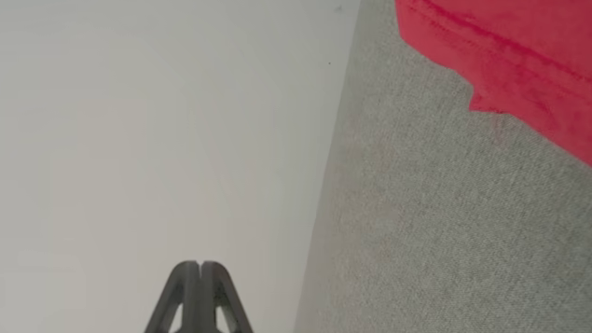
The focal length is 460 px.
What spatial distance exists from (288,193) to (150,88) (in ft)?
0.815

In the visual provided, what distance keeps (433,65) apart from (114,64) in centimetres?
40.4

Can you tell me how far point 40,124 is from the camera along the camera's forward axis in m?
0.527

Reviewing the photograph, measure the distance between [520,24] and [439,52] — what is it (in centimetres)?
3.3

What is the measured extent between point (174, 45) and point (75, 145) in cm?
18.0

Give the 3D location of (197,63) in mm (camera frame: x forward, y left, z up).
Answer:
(567, 122, 127)

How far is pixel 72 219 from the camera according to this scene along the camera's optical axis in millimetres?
582

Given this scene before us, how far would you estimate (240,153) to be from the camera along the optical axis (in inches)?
24.80

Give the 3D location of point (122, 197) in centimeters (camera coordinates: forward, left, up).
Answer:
(59.4, 23.4, -4.2)

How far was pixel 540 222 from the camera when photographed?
7.21 inches

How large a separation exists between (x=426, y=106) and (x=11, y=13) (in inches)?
18.30

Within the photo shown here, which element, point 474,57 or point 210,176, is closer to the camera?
point 474,57

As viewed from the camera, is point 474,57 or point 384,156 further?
point 384,156

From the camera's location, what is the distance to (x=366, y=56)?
0.340m

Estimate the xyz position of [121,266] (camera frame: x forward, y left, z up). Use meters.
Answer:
(0.631, 0.252, -0.147)

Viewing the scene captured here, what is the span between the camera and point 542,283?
18.1 centimetres

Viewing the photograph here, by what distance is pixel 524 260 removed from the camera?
189mm

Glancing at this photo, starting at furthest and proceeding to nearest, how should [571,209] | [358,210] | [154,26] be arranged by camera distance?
[154,26] → [358,210] → [571,209]

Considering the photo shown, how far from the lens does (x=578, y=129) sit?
0.464 ft

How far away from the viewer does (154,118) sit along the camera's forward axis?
0.572m

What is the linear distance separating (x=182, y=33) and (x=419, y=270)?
0.414m

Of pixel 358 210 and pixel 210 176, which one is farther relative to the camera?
pixel 210 176

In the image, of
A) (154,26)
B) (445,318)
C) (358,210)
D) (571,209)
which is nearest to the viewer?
(571,209)
